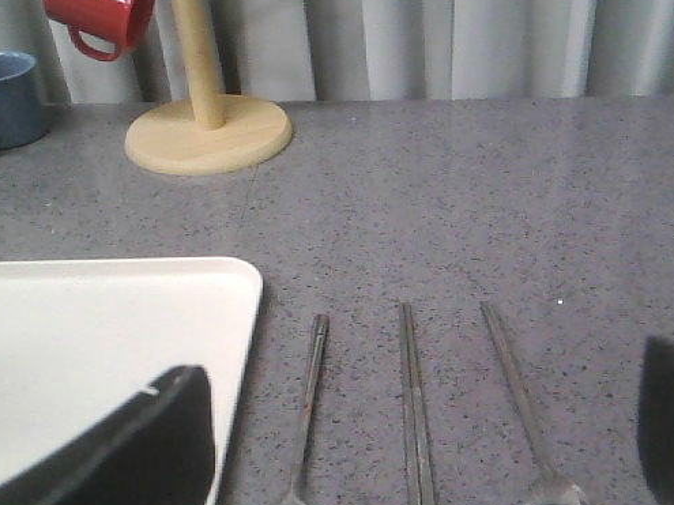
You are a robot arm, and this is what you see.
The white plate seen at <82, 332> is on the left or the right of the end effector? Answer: left
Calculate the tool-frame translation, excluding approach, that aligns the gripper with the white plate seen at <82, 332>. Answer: left: 0.210 m / down: 0.136 m
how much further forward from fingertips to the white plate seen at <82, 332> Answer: 0.265 m
